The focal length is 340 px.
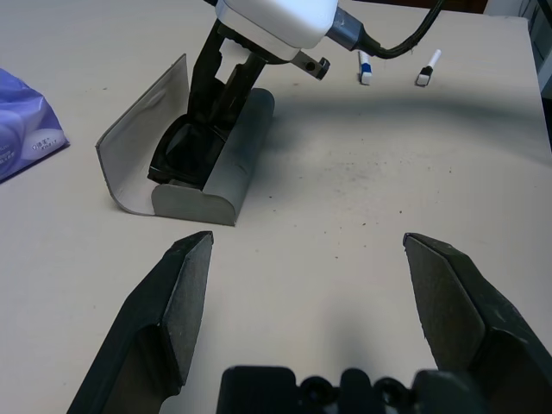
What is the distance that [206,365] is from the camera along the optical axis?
15.5 cm

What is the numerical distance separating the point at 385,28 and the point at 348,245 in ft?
1.498

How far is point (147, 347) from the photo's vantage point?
0.075 metres

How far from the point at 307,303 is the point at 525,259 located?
13.4 cm

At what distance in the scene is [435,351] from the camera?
93 mm

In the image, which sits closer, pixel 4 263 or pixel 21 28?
pixel 4 263

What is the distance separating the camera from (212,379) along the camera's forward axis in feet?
0.493

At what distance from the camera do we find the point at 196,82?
0.776ft

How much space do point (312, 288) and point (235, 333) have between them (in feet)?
0.155

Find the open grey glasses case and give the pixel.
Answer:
(247, 144)

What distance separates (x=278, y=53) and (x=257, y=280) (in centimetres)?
12.1

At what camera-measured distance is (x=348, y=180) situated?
0.828 feet

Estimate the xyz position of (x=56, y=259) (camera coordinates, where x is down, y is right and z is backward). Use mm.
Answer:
(30, -130, -199)

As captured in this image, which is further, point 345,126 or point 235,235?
point 345,126

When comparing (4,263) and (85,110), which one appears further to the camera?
(85,110)

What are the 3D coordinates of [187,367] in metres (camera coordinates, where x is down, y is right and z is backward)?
(0.042, -0.023, -0.089)

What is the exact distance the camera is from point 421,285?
0.106 meters

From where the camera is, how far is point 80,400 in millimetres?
60
